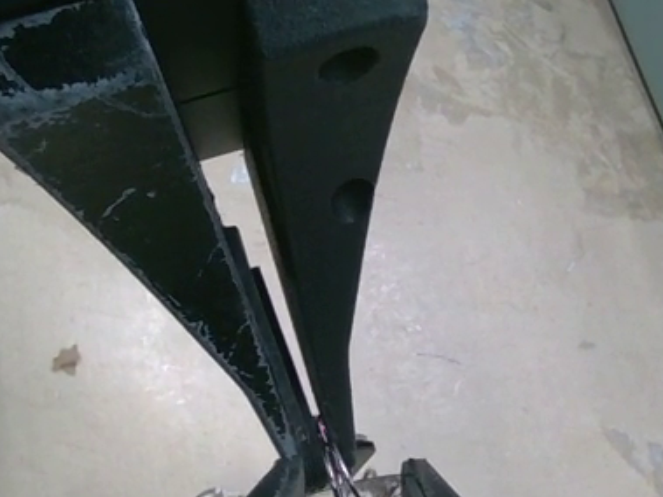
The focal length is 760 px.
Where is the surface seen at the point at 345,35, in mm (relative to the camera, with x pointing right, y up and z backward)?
(2, 25, -91)

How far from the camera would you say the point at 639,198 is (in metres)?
0.522

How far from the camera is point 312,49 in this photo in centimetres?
9.2

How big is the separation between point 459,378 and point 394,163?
5.72 inches

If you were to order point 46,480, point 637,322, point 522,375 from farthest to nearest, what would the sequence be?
point 637,322
point 522,375
point 46,480

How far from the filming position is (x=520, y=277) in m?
0.473

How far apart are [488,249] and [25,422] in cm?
28.4

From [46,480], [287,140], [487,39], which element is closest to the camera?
[287,140]

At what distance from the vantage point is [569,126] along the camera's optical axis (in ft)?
1.760

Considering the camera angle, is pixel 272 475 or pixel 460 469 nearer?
pixel 272 475

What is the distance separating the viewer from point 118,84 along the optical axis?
88 millimetres

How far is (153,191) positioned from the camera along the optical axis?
0.109 metres

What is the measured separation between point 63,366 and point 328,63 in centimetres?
33.5

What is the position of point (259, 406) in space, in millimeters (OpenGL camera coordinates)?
(-14, -32, -152)

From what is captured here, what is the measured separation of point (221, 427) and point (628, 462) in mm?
238

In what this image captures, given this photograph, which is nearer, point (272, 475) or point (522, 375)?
point (272, 475)

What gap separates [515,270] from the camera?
47.4 cm

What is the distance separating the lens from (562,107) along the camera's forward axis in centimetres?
54.3

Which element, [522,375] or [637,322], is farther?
[637,322]

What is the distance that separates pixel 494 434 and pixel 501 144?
0.201 m

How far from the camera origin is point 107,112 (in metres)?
0.091

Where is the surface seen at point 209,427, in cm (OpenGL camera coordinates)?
(-6.3, -9.4, -39.3)
